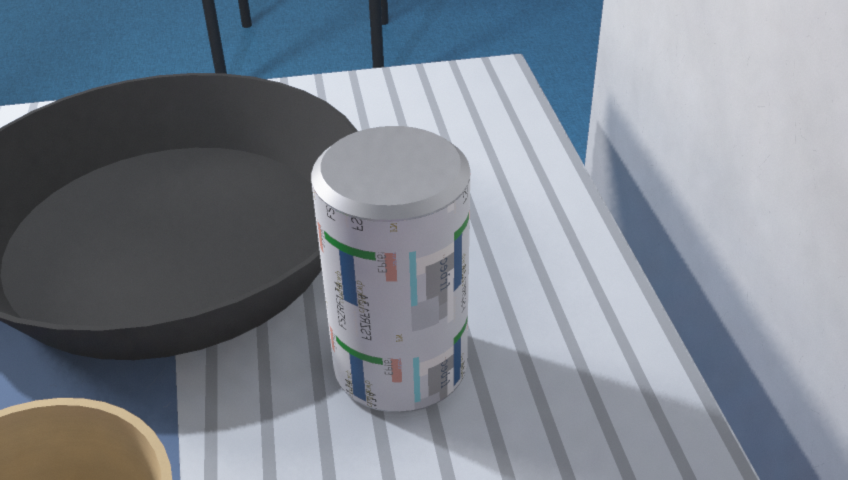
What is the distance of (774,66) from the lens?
46.6 centimetres

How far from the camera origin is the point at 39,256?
1.685ft

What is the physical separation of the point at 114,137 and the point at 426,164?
298 millimetres

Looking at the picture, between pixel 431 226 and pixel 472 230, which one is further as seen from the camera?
pixel 472 230

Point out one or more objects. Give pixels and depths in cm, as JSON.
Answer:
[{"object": "can", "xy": [395, 264], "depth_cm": 36.3}]

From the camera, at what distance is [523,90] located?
0.66 meters

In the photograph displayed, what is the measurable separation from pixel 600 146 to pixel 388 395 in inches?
15.86

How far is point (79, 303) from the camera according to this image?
1.582ft

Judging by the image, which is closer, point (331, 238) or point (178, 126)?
point (331, 238)

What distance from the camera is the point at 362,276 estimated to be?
1.214ft

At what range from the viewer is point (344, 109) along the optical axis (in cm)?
64.2

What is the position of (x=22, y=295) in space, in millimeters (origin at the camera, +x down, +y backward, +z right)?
(30, -488, -218)

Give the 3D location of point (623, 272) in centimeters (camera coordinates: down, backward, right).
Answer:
(1.8, -50.0, 11.1)

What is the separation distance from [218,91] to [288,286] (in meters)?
0.20

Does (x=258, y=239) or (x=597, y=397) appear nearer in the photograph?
(x=597, y=397)

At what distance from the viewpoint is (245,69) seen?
230.6 cm

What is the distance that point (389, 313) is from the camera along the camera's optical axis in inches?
14.97

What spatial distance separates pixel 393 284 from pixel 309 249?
154 millimetres
